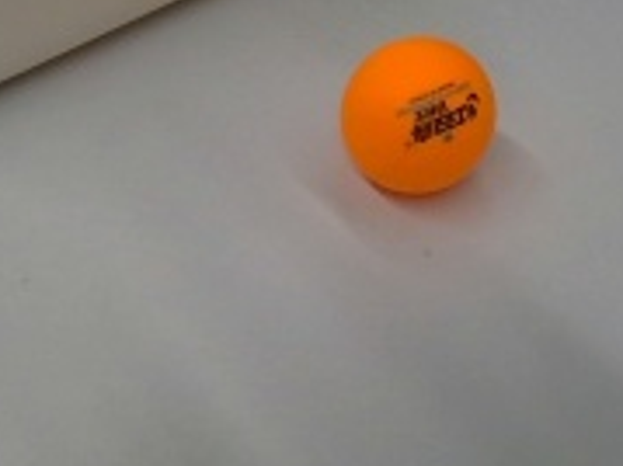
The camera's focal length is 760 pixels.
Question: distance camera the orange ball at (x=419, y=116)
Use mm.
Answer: 185 mm

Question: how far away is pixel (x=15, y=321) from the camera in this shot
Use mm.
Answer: 187 mm

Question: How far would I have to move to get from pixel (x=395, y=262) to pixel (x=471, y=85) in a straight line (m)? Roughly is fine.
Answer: 0.05 m

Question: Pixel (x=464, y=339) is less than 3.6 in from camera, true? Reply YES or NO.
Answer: NO

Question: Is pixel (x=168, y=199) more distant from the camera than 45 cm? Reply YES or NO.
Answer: NO

